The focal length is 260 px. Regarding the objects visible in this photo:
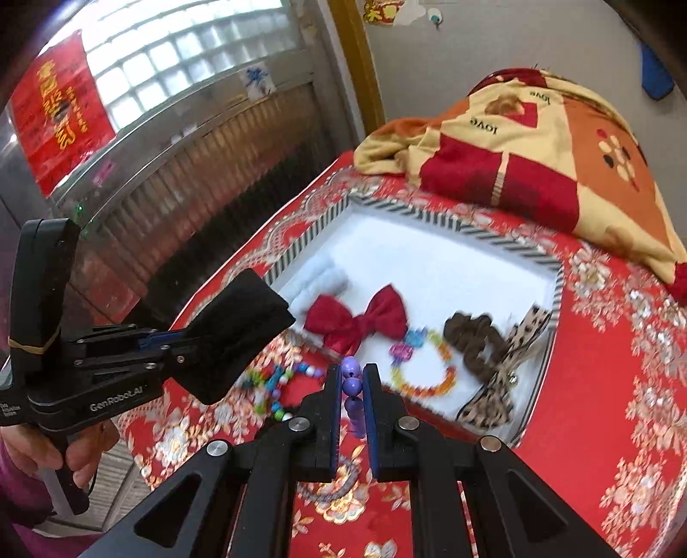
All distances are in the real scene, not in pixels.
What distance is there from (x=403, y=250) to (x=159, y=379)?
0.313m

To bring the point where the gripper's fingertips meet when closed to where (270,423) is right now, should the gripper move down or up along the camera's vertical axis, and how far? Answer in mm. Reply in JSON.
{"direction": "down", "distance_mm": 84}

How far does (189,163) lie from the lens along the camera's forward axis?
0.383 metres

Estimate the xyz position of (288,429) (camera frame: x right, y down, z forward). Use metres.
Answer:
(-0.018, 0.040, 0.077)

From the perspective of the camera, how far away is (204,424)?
26.5cm

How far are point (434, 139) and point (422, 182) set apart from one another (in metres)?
0.093

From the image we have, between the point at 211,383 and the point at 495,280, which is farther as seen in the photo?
the point at 495,280

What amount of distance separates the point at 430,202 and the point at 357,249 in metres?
0.153

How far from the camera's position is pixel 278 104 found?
1.524 ft

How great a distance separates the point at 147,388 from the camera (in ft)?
0.345

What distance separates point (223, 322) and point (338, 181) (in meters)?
0.417

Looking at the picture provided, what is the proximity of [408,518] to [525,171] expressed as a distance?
0.480 metres

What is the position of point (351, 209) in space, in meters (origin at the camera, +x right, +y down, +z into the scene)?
(0.010, -0.152, 0.405)

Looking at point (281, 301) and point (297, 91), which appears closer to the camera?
point (281, 301)

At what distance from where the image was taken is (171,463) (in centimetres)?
23.7

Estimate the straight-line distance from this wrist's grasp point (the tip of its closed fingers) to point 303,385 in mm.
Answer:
155

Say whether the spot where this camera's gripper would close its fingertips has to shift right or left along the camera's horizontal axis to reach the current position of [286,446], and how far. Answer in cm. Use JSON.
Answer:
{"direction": "left", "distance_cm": 1.8}

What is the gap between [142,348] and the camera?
14.5cm

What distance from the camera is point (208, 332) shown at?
0.171m

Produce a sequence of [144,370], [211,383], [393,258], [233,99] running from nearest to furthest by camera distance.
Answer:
1. [144,370]
2. [211,383]
3. [393,258]
4. [233,99]

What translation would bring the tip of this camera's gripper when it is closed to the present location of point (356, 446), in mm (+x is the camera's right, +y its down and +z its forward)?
(9, 96, 93)

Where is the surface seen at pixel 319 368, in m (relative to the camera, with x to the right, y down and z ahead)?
(-0.028, 0.068, 0.276)

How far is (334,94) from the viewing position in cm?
57.0

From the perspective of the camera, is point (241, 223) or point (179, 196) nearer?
point (179, 196)

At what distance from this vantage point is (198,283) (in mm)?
507

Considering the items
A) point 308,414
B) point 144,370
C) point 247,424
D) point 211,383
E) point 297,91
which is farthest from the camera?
point 297,91

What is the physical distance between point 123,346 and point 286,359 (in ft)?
0.597
